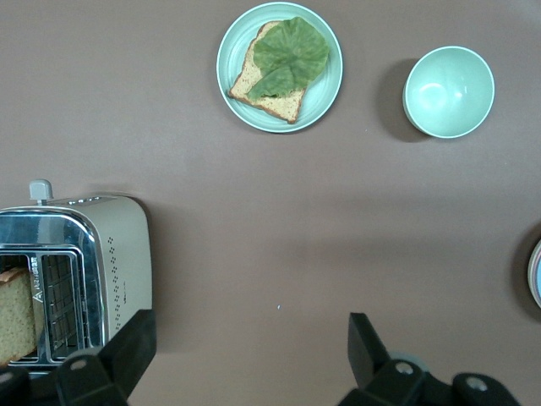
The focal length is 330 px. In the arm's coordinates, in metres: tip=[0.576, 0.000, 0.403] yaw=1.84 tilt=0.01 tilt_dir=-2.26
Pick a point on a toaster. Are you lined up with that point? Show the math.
Toaster: pixel (83, 247)
Spot straight below the gripper: (268, 223)
Error right in the image ≈ -0.218 m
Error up in the image ≈ -0.001 m
Image right, in the arm's axes = (cos(yaw), sin(yaw)) = (cos(1.84), sin(1.84)) = (-0.266, 0.964)
Image up, in the arm's axes = (-sin(yaw), cos(yaw)) = (-0.964, -0.266)
Move = error right × image right + error up × image up = -0.218 × (-0.266, 0.964) + (-0.001) × (-0.964, -0.266) = (0.059, -0.210) m
Goal = tip + move = (0.576, 0.000) + (0.059, -0.210) = (0.635, -0.210) m
Distance to move = √(0.059² + (-0.210)²) = 0.218 m
Lined up (within 0.02 m)? 0.218 ≥ 0.02, so no
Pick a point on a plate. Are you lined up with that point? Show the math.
Plate: pixel (322, 92)
Spot straight below the gripper: (268, 223)
Error right in the image ≈ 0.093 m
Error up in the image ≈ 0.214 m
Image right, in the arm's axes = (cos(yaw), sin(yaw)) = (cos(1.84), sin(1.84)) = (-0.266, 0.964)
Image up, in the arm's axes = (-sin(yaw), cos(yaw)) = (-0.964, -0.266)
Move = error right × image right + error up × image up = 0.093 × (-0.266, 0.964) + 0.214 × (-0.964, -0.266) = (-0.231, 0.033) m
Goal = tip + move = (0.576, 0.000) + (-0.231, 0.033) = (0.345, 0.033) m
Distance to move = √((-0.231)² + 0.033²) = 0.233 m
Lined up (within 0.02 m)? 0.233 ≥ 0.02, so no
